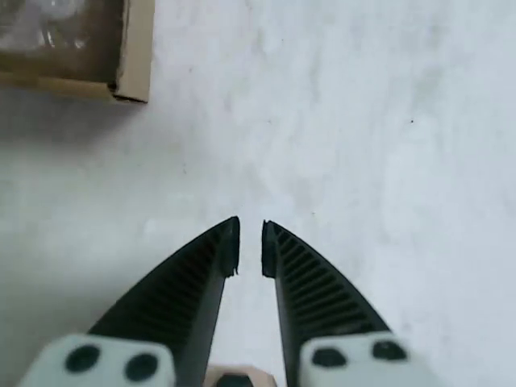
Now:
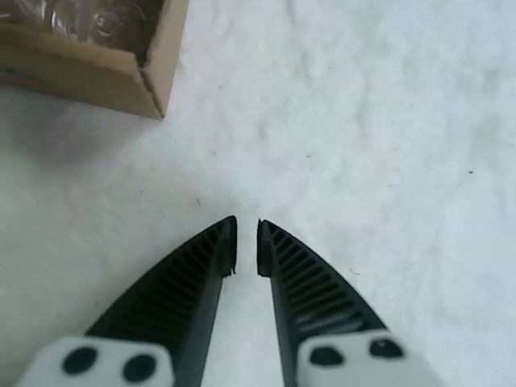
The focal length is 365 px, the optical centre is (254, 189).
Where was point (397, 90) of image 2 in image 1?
[345, 55]
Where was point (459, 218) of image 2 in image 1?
[401, 161]
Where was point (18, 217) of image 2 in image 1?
[52, 191]
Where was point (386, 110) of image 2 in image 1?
[335, 74]
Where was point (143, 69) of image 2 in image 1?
[115, 94]
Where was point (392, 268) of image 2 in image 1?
[343, 206]
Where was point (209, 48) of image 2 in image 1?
[177, 37]
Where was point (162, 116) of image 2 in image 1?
[145, 102]
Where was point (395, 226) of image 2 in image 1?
[345, 173]
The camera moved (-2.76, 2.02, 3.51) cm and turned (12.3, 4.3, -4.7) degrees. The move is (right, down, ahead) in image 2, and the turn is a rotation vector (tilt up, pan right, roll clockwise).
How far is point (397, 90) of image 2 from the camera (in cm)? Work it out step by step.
Match in image 1: (345, 55)
Lens distortion: small
Without the rotation = (345, 55) rotated by (-12.3, -4.3, 4.7) degrees = (319, 146)
Parallax in x = 319 - 397 = -78 px
Pixels from centre = 319 - 254 = 65 px
Depth = (focal length × move right - pixels from centre × move ahead) / parallax = (365 × (-2.76) - 65 × 3.51) / (-78) = (-1007.4 - 228.15) / (-78) = -1235.55 / (-78) = 15.8 cm
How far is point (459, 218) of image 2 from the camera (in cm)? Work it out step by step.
Match in image 1: (401, 161)
Lens distortion: small
Without the rotation = (401, 161) rotated by (-12.3, -4.3, 4.7) degrees = (370, 250)
Parallax in x = 370 - 459 = -89 px
Pixels from centre = 370 - 254 = 116 px
Depth = (focal length × move right - pixels from centre × move ahead) / parallax = (365 × (-2.76) - 116 × 3.51) / (-89) = (-1007.4 - 407.16) / (-89) = -1414.56 / (-89) = 15.9 cm
